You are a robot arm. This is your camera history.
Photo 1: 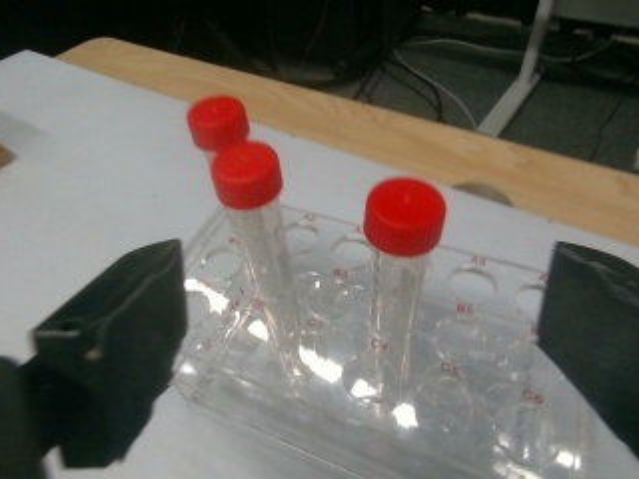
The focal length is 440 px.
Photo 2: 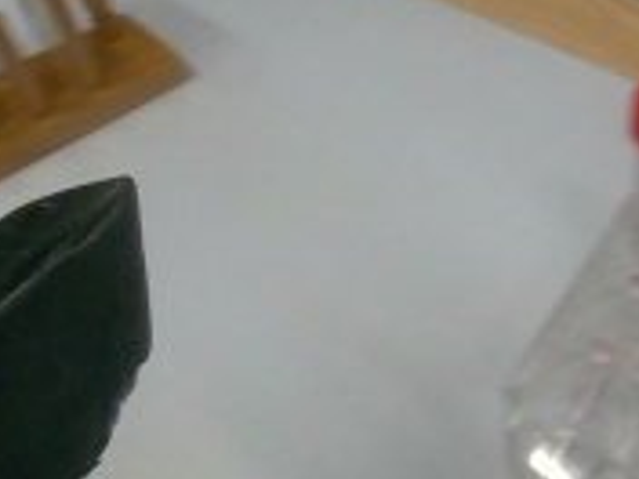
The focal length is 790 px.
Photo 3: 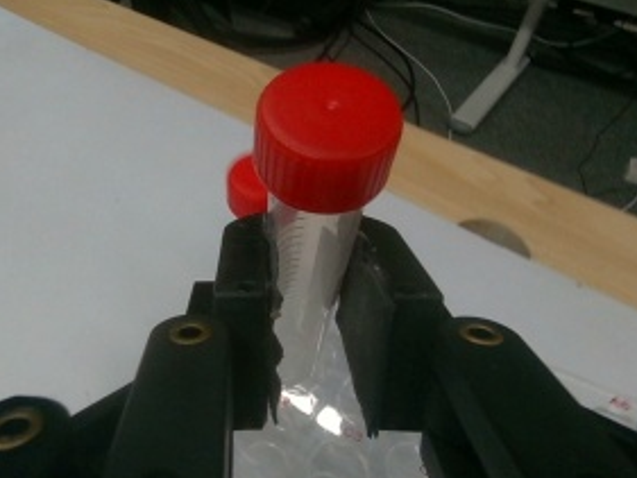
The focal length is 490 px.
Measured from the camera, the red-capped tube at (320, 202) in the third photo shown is 0.059 m away.
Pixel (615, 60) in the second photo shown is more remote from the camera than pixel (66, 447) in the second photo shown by 0.333 m.
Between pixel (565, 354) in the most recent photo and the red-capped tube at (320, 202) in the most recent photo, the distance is 0.243 m.
